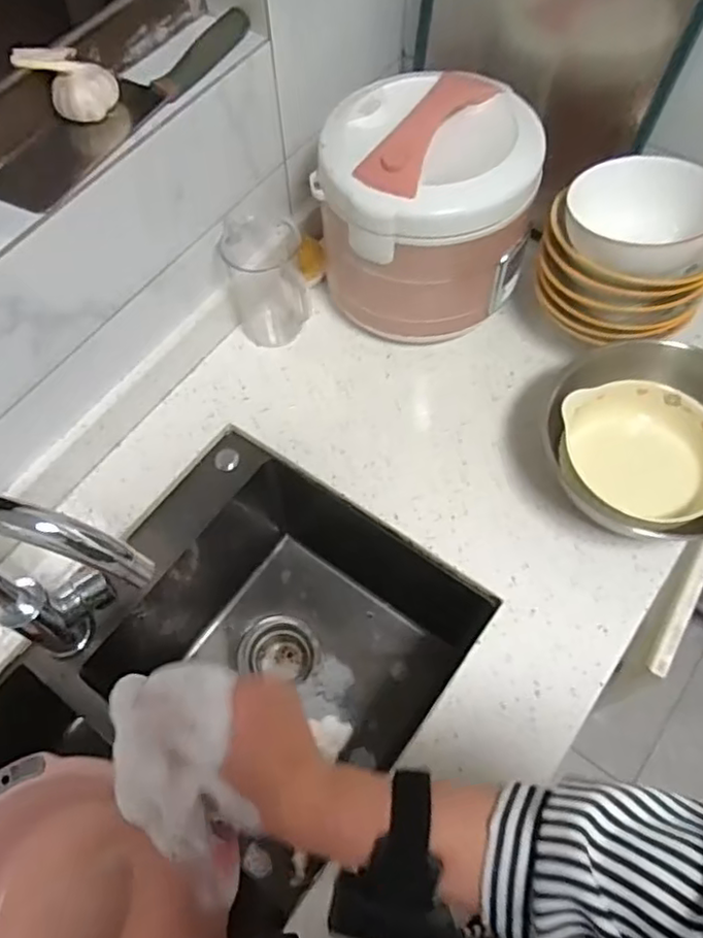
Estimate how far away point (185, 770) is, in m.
0.36
